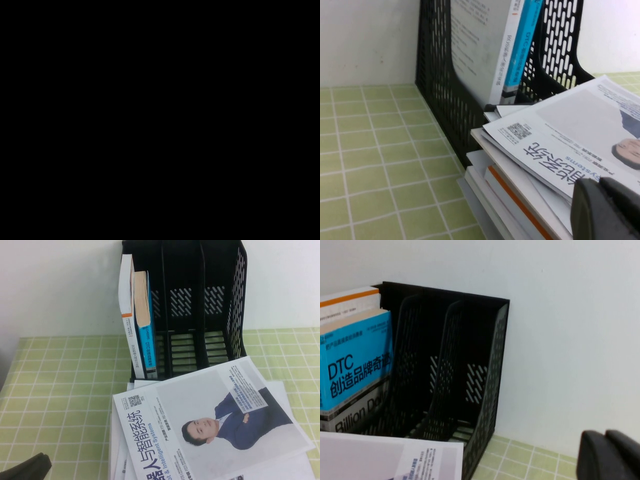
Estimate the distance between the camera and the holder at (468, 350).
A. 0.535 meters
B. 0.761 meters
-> A
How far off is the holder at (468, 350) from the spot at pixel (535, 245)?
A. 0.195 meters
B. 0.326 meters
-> A
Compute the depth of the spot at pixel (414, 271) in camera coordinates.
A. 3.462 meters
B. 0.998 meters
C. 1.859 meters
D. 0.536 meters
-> D
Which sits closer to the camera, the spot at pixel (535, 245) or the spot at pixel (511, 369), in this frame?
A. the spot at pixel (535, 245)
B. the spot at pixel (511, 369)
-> A
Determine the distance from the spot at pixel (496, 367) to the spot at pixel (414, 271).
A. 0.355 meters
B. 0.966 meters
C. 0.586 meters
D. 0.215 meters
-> D
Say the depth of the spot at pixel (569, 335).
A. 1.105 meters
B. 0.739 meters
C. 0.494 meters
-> C
